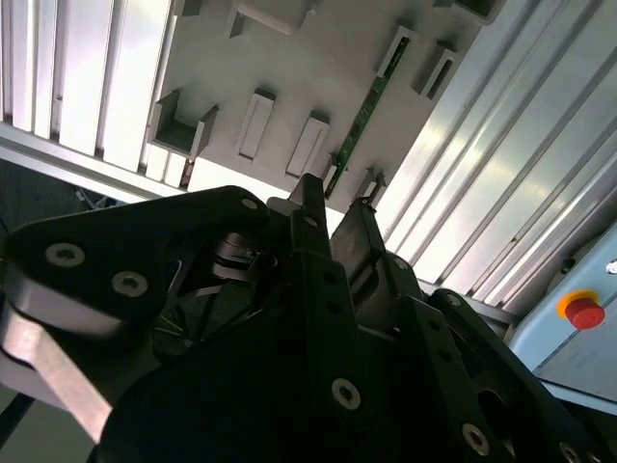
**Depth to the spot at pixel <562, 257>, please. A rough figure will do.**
I'd say 38 centimetres.

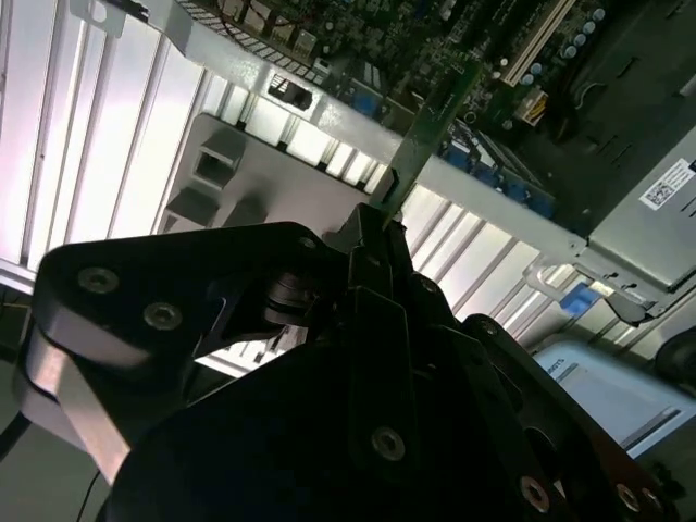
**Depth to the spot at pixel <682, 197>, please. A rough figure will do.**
I'd say 22 centimetres.

